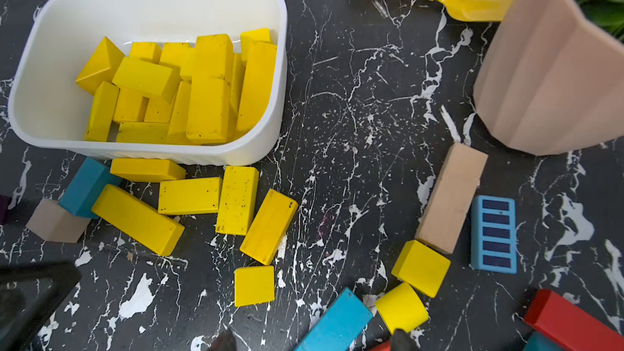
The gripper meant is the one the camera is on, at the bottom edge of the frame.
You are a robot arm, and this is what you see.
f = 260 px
Q1. Tell me the end-effector-frame translation to the white plastic tub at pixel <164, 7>. I need it in inches.
A1. left by 6.2, then up by 5.1, then forward by 10.1

Q2. Sideways move to line up with the yellow bar at pixel <241, 178>, please. I need it in inches.
A2. left by 2.8

Q3. what is distance of the short yellow block at pixel <130, 215> to the camera
I need it in inches. Digits only.
A3. 9.8

Q4. right shift needed to reach the short yellow block at pixel <130, 215>?
A4. No

